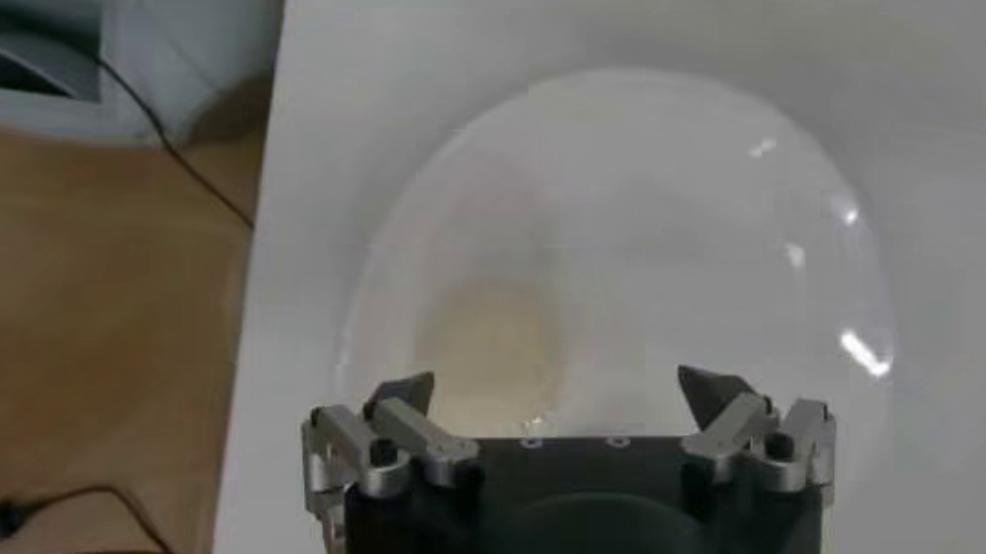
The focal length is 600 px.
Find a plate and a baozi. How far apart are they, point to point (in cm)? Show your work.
Plate: pixel (711, 225), depth ~ 34.8 cm
Baozi: pixel (494, 345), depth ~ 33.3 cm
Gap across the image ~ 14.1 cm
Depth gap = 34.8 - 33.3 = 1.5 cm
Straight-line distance = sqrt(gap across the image**2 + depth gap**2) = sqrt(14.1**2 + 1.5**2) = 14.2 cm
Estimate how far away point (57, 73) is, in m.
0.743
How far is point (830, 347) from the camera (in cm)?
35.9
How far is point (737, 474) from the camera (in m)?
0.153
